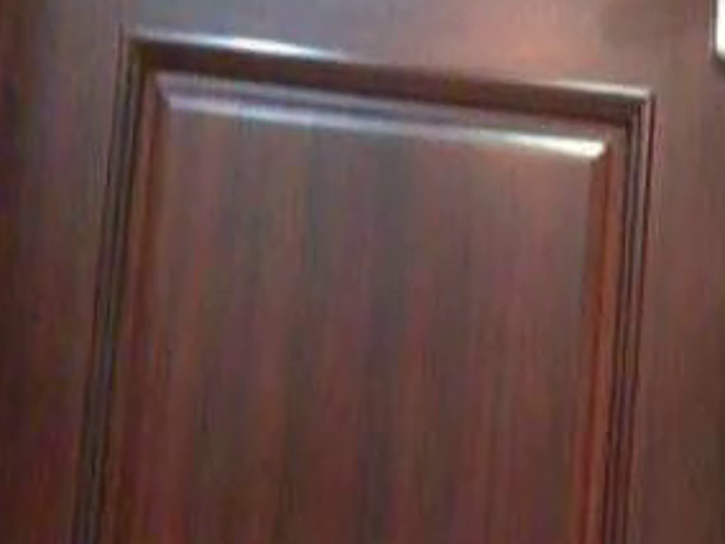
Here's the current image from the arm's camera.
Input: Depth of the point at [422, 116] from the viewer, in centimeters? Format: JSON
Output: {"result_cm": 69.4}
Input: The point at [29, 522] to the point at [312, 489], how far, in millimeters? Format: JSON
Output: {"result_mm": 228}
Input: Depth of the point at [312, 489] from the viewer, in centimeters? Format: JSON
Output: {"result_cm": 65.7}
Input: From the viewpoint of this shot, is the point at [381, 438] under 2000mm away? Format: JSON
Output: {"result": true}
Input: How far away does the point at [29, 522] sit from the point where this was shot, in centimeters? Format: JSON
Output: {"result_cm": 67.4}
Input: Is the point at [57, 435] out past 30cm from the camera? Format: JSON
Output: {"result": true}
